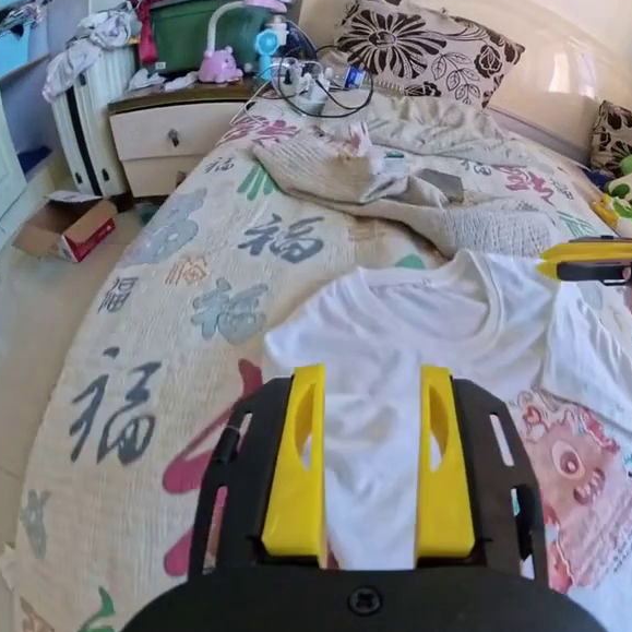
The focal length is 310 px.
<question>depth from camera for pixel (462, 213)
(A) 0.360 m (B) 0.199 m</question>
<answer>A</answer>
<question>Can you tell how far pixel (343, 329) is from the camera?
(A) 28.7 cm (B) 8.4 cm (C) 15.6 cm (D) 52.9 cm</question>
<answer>A</answer>
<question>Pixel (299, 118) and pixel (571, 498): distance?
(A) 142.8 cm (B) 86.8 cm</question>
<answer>B</answer>
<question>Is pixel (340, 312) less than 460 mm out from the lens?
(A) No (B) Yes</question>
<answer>B</answer>
